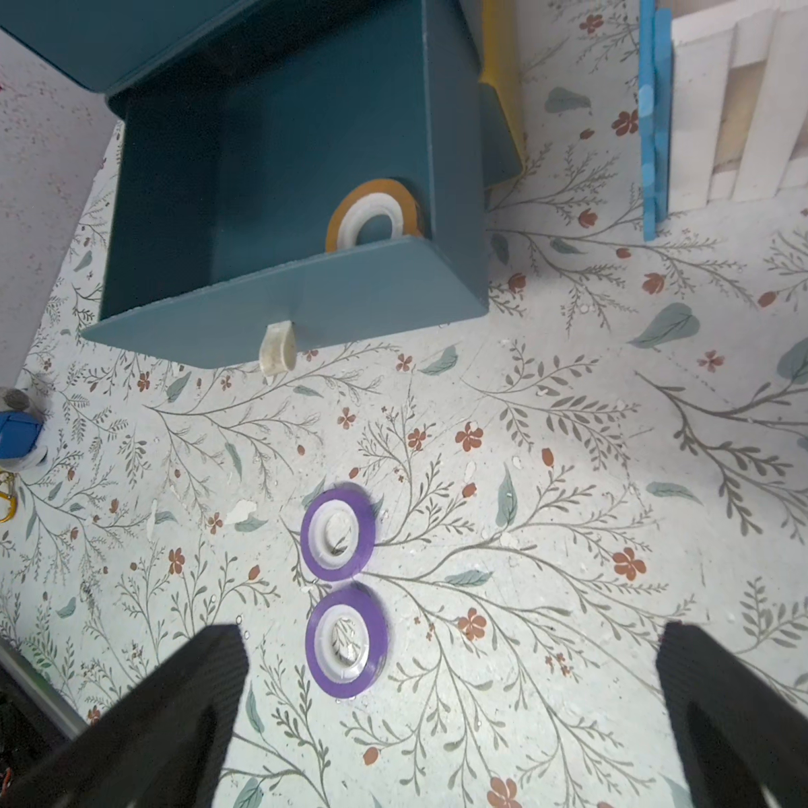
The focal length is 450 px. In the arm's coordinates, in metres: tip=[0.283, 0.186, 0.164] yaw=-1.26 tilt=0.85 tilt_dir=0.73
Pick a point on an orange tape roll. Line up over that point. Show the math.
Orange tape roll: pixel (382, 197)
Going straight down, the gripper lands at: (579, 590)
Error right in the image ~ -0.070 m
Error up in the image ~ 0.178 m
Image right, in the arm's axes = (cos(yaw), sin(yaw)) = (cos(-1.26), sin(-1.26)) = (0.306, -0.952)
Image up, in the arm's axes = (-sin(yaw), cos(yaw)) = (0.952, 0.306)
Move = error right * image right + error up * image up = -0.070 * (0.306, -0.952) + 0.178 * (0.952, 0.306) = (0.148, 0.121) m
Goal = tip + move = (0.283, 0.186) + (0.148, 0.121) = (0.431, 0.307) m
Length of the move = sqrt(0.148**2 + 0.121**2) = 0.191 m
Already lined up (within 0.02 m)? 0.191 >= 0.02, so no
